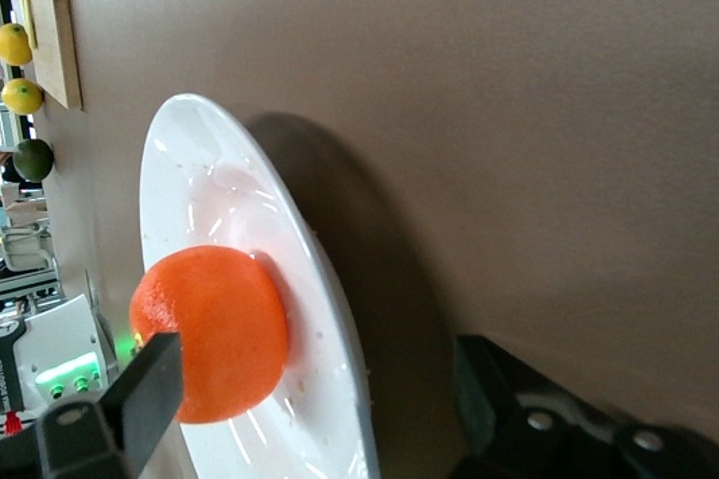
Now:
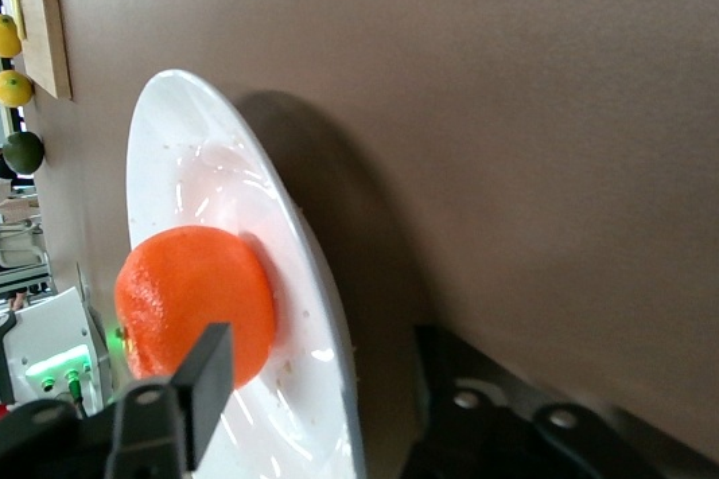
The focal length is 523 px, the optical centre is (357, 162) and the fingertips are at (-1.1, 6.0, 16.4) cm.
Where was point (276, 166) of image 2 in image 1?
[290, 189]
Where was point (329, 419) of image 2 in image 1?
[343, 440]
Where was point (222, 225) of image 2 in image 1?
[235, 244]
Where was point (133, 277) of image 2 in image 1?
[149, 298]
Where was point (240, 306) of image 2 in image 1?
[253, 327]
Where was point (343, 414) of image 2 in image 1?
[358, 437]
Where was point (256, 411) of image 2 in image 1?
[269, 430]
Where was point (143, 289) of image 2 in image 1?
[159, 311]
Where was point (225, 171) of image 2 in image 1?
[239, 192]
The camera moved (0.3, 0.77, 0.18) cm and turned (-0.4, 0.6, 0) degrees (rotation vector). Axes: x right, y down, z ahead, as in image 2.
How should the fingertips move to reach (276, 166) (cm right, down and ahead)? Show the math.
Match in image 1: (290, 189)
Lens distortion: small
Corrected for the turn = (290, 189) rotated by (0.4, -0.6, 0) degrees = (284, 185)
Disparity in y = 185 - 166 = 19 px
Pixels from centre = 185 - 162 = 23 px
Depth = (focal length * move down - pixels from centre * move ahead) / disparity = (523 * 0.77 - 23 * 0.18) / 19 = (402.71 - 4.14) / 19 = 398.57 / 19 = 21.0 cm
Right of the camera = (x - centre x) * depth / focal length = (276 - 357) * 21.0 / 523 = -3.3 cm
Down from the camera = (y - centre y) * depth / focal length = (166 - 162) * 21.0 / 523 = 0.2 cm
Offset = (right, down, depth) - fingertips = (-3.3, 0.2, 21.0) - (-1.1, 6.0, 16.4) = (-2.2, -5.8, 4.6) cm
Between the fingers? no
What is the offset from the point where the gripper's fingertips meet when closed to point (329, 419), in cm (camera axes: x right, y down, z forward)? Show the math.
Match in image 1: (343, 440)
Lens distortion: small, but the point shifts too little to triangulate reliably
Depth by eye: about 20.1 cm
Right of the camera = (x - centre x) * depth / focal length = (329 - 357) * 20.1 / 523 = -1.1 cm
Down from the camera = (y - centre y) * depth / focal length = (419 - 162) * 20.1 / 523 = 9.9 cm
Offset = (right, down, depth) - fingertips = (-1.1, 9.9, 20.1) - (-1.1, 6.0, 16.4) = (0.0, 3.9, 3.7) cm
Between the fingers? no
